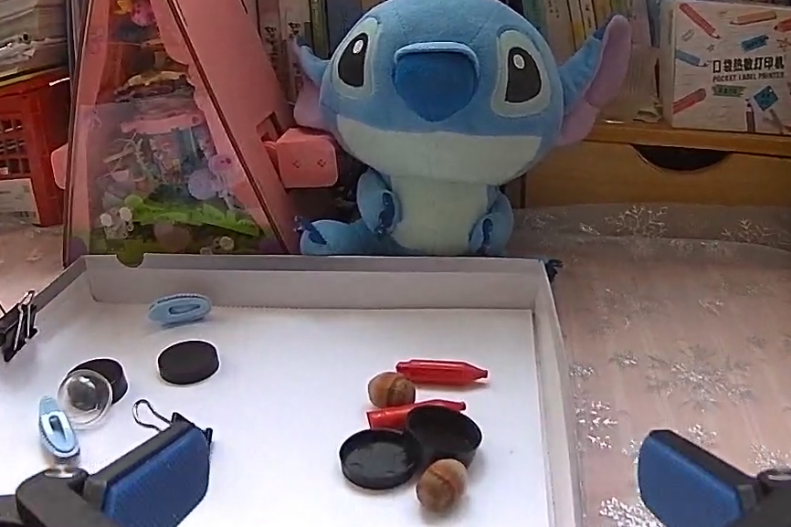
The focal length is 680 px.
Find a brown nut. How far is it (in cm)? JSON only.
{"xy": [439, 486], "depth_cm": 25.8}
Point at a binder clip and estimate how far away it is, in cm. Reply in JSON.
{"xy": [14, 325], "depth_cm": 33.6}
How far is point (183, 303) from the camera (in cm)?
39.6
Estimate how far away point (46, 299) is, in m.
0.374
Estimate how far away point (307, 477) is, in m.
0.281
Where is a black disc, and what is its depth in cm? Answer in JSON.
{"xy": [186, 363], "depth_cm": 34.4}
